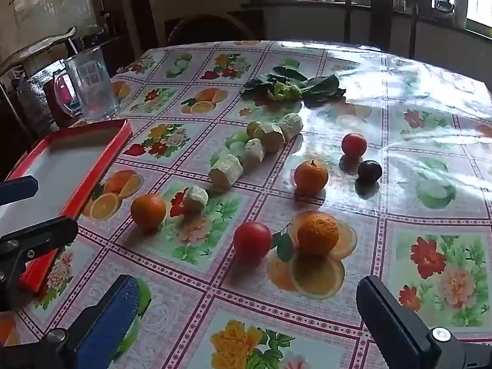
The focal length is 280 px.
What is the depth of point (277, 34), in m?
1.493
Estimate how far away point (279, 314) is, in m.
0.194
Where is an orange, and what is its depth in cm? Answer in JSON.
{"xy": [147, 211], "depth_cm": 25.3}
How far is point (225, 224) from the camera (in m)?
0.263
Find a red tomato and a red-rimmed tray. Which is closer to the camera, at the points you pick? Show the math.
Red tomato: at (252, 238), depth ≈ 21.8 cm
Red-rimmed tray: at (85, 151), depth ≈ 40.0 cm
Compare the depths: 21.8 < 40.0
Answer: red tomato
